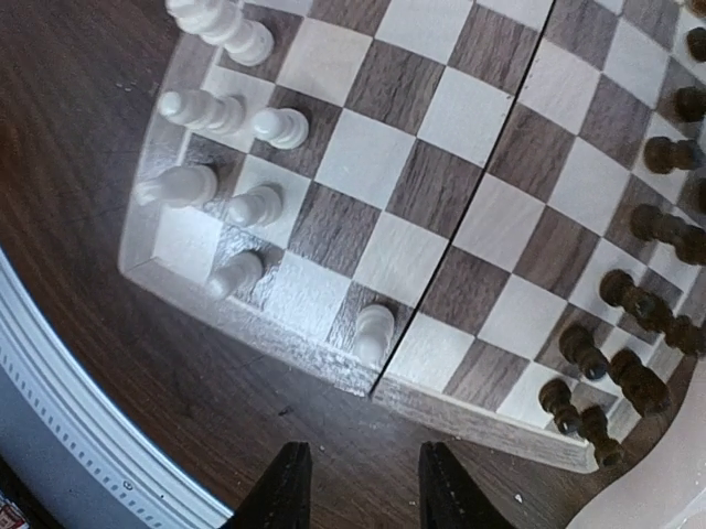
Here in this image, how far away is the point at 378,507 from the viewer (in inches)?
8.50

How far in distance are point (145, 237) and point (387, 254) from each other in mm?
116

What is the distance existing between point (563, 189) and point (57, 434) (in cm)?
43.9

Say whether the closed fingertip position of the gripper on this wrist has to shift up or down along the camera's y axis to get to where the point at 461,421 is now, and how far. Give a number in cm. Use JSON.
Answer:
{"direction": "down", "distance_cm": 2.1}

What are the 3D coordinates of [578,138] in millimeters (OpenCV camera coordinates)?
(86, -48, 124)

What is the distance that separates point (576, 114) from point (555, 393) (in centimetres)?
11.7

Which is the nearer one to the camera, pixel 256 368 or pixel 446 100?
pixel 446 100

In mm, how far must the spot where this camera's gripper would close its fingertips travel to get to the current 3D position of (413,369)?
68

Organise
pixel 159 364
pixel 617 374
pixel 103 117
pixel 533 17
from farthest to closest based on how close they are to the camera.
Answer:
pixel 159 364, pixel 103 117, pixel 617 374, pixel 533 17

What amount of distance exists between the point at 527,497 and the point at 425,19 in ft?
0.91

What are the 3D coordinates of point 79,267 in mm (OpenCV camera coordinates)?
(-186, 4, 202)

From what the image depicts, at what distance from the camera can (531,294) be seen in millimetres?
142

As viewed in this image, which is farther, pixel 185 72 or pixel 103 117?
pixel 103 117

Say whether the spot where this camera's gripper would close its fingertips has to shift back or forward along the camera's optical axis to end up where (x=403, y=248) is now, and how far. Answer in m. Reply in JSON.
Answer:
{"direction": "forward", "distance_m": 0.052}

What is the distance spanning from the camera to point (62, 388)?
237 millimetres

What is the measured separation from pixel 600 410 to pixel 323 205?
165 mm

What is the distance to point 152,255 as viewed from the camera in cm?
16.2

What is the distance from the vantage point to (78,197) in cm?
18.9

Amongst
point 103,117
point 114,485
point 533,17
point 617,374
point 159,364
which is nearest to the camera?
point 533,17

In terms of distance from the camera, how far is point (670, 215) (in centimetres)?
10.6

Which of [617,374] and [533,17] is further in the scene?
[617,374]

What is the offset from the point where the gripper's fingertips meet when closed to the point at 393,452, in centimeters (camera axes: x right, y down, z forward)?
(1.9, 5.8, 10.9)

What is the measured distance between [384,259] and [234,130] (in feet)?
0.26

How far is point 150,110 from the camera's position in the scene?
0.17 meters

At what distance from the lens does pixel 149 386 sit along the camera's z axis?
0.22 meters

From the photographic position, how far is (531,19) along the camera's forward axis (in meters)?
0.11

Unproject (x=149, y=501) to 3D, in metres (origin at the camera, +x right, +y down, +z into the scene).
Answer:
(-0.189, 0.217, 0.253)
